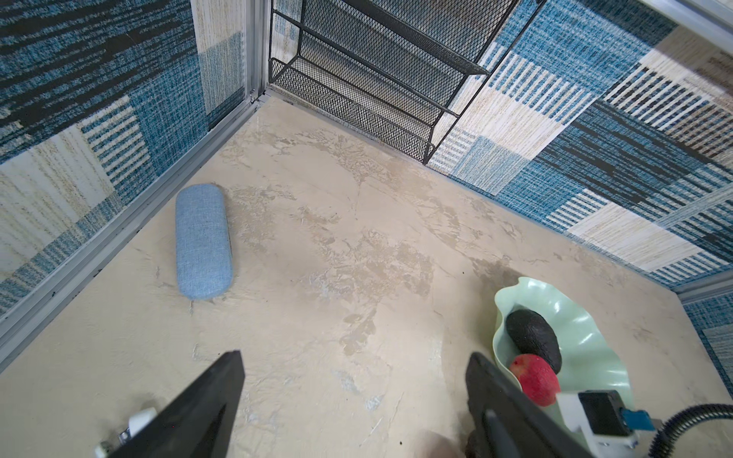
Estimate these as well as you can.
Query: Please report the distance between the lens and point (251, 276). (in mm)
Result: 353
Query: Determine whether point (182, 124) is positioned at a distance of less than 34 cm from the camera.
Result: No.
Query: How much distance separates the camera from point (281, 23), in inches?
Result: 19.8
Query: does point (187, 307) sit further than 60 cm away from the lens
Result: No.
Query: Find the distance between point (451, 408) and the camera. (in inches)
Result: 13.5
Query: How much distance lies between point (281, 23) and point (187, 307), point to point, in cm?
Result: 50.3
